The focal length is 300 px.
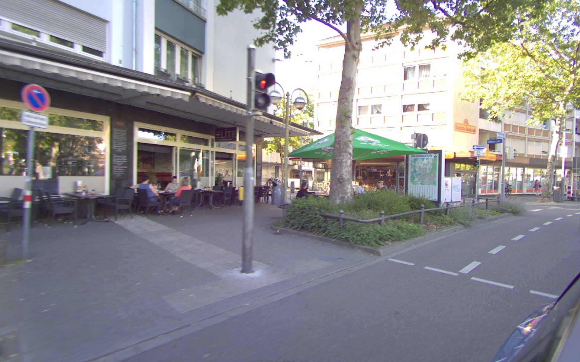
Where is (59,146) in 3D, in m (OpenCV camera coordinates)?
(-8.61, -1.14, 11.39)

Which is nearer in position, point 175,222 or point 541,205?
point 175,222

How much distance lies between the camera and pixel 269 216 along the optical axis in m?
10.3

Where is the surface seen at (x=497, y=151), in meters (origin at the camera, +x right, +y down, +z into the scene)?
(20.91, -2.49, 29.59)

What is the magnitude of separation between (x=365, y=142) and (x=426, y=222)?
3164mm

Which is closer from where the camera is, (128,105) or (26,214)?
(26,214)

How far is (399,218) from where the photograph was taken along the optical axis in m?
7.13

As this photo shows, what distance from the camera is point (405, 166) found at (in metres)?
12.0

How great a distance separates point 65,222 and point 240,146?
930cm

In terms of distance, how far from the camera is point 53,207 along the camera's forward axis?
7203mm

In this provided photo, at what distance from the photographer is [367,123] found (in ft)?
93.8

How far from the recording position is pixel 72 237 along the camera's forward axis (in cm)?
644

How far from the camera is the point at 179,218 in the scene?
9.17m

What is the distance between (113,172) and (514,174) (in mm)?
36841

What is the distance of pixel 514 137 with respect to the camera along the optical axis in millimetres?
31014

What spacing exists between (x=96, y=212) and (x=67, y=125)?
2572 millimetres

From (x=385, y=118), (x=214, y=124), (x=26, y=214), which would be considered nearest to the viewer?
(x=26, y=214)

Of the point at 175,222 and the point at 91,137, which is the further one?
the point at 91,137

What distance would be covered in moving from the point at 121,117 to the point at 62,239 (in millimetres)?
4580

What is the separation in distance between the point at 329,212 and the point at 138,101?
23.2 ft

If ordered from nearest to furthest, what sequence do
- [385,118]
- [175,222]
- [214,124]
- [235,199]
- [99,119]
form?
[175,222]
[99,119]
[214,124]
[235,199]
[385,118]

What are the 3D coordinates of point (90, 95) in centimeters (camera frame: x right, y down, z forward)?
(-574, -232, 879)

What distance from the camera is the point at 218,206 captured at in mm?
12816
